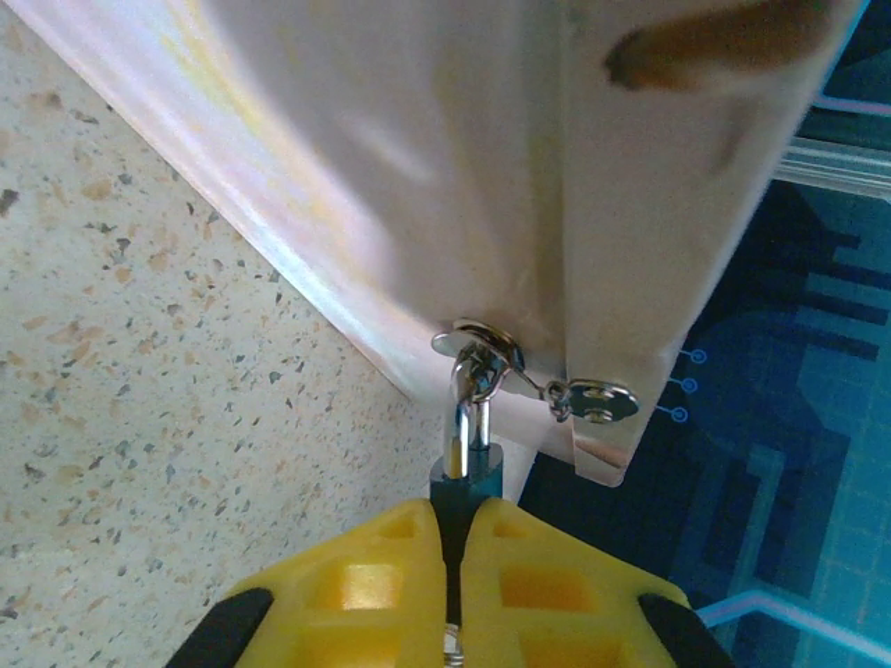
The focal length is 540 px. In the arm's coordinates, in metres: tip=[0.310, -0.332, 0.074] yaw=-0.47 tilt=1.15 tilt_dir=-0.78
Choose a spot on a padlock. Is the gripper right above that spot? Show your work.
Padlock: pixel (462, 484)
Where the gripper would land: (189, 411)
Gap right in the image ≈ 0.004 m
Gap up in the image ≈ 0.011 m (measured in the arm's xy plane; from this camera angle, the point appears below the landing spot)
Image right, in the arm's axes = (cos(yaw), sin(yaw)) = (cos(-0.47), sin(-0.47)) = (0.892, -0.453)
Image up, in the arm's axes = (-sin(yaw), cos(yaw)) = (0.453, 0.892)
Move = gap right × image right + gap up × image up = 0.004 × (0.892, -0.453) + 0.011 × (0.453, 0.892) = (0.009, 0.008) m
Goal = tip + move = (0.310, -0.332) + (0.009, 0.008) = (0.319, -0.324) m
Length of the move = √(0.009² + 0.008²) = 0.012 m
Lined up (within 0.02 m)? 0.012 < 0.02, so yes
